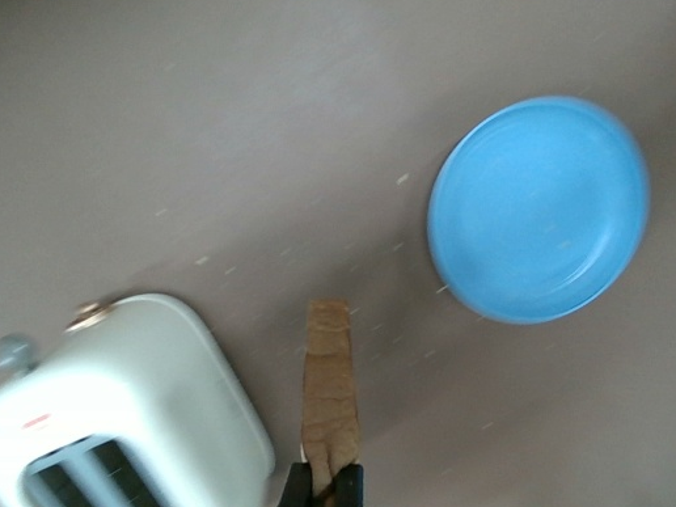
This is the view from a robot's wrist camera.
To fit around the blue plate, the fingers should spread 21 cm.
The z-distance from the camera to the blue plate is 47 cm.
